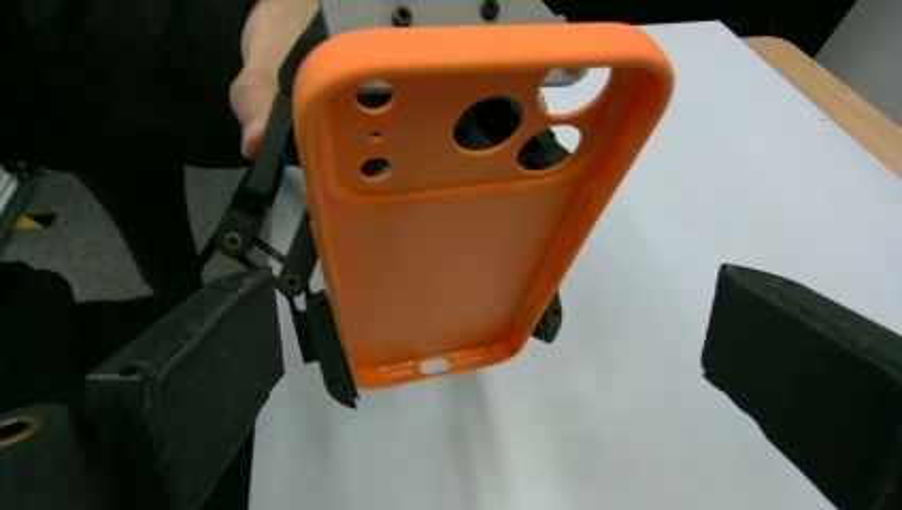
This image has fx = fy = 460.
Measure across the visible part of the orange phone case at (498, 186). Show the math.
Actual span ≈ 7.5 cm
Edge pixels: (314, 218), (628, 164)
Span in pixels = sqrt((628 - 314)^2 + (218 - 164)^2) = 319 px
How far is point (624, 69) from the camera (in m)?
0.09
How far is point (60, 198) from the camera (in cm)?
118.5
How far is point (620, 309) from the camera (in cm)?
29.0
